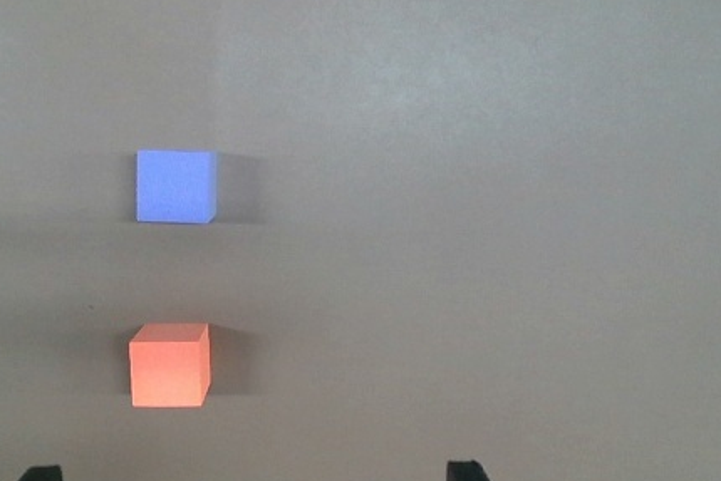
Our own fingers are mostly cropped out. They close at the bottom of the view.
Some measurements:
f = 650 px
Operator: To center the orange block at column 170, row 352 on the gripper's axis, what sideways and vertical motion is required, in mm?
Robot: 99 millimeters left, 87 millimeters down
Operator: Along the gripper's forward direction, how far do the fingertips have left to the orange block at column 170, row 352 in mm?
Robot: 399 millimeters
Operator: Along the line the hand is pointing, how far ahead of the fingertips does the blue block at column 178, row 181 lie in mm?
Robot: 390 millimeters
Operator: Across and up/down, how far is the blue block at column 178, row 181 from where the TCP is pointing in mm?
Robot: 86 millimeters left, 63 millimeters up
